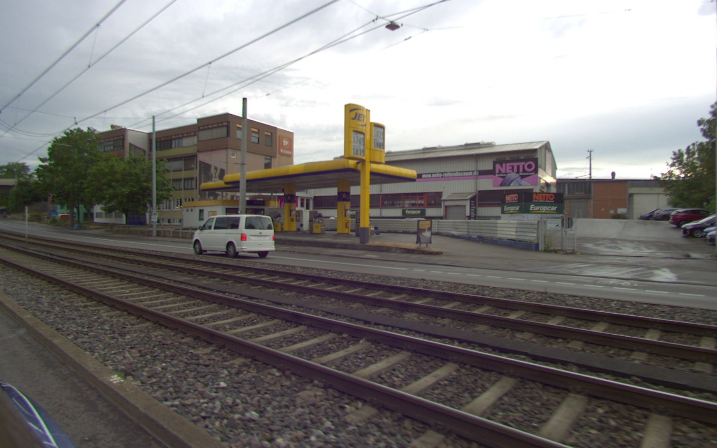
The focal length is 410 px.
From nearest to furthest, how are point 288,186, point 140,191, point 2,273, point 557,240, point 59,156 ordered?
point 2,273
point 557,240
point 288,186
point 140,191
point 59,156

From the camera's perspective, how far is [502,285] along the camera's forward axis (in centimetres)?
1085

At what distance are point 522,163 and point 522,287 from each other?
130 feet

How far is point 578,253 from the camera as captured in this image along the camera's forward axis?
20.5m

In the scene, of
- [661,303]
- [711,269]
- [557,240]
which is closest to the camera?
[661,303]

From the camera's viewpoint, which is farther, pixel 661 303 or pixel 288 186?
pixel 288 186

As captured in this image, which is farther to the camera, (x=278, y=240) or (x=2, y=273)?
(x=278, y=240)

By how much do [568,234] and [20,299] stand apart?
70.4ft

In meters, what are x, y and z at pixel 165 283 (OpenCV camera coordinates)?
(-5.13, 1.54, 11.00)

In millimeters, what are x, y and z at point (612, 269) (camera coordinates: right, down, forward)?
(9338, 1605, 14965)

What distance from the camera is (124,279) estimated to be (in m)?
11.6

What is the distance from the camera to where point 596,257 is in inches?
755

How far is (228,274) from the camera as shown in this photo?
13.4 metres

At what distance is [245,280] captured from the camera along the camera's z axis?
422 inches

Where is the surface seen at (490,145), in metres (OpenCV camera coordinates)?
(17.94, -10.37, 55.11)

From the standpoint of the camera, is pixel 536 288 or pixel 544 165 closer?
pixel 536 288

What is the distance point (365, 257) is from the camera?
21.3m

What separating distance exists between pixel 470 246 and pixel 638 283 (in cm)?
1345

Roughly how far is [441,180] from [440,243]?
2551 cm

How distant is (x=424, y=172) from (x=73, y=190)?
50.1m

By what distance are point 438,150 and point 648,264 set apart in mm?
44629

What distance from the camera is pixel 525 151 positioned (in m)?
45.4

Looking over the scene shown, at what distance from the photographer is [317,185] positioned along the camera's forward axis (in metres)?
37.4
